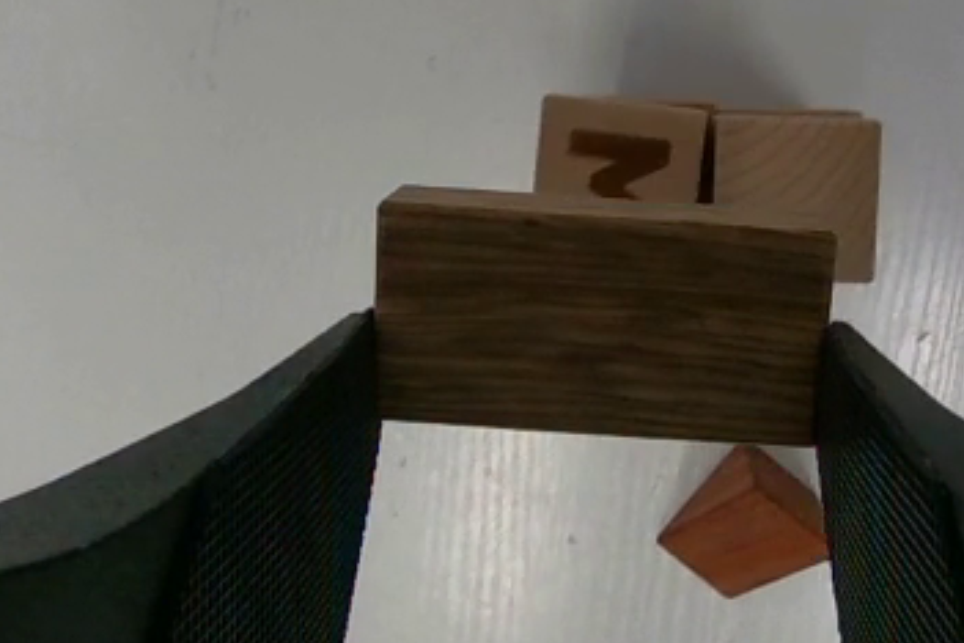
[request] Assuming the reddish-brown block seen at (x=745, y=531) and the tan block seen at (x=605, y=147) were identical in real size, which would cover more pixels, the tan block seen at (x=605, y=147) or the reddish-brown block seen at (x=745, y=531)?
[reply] the tan block
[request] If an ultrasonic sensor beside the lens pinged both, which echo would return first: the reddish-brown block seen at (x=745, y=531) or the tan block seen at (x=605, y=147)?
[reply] the tan block
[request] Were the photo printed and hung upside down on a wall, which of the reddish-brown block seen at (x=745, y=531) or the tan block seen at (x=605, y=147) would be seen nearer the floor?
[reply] the tan block
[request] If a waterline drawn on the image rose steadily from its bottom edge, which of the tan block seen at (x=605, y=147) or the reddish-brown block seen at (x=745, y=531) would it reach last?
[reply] the tan block
